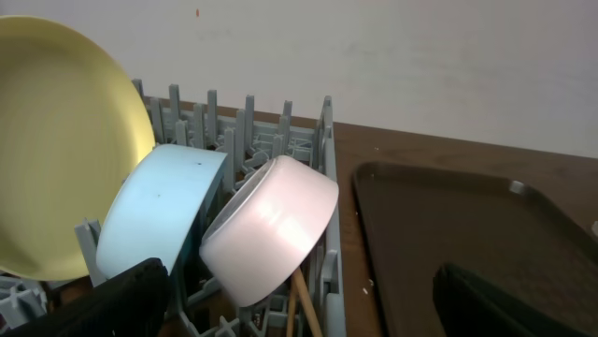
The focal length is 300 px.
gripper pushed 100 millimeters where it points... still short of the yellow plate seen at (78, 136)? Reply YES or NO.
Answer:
YES.
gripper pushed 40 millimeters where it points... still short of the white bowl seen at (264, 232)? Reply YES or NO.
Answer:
YES.
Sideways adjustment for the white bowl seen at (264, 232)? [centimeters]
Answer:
2 centimeters to the left.
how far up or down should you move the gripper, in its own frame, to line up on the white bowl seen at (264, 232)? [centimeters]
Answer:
4 centimeters down.
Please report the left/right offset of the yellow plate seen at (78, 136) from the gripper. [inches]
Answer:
7 inches to the left.
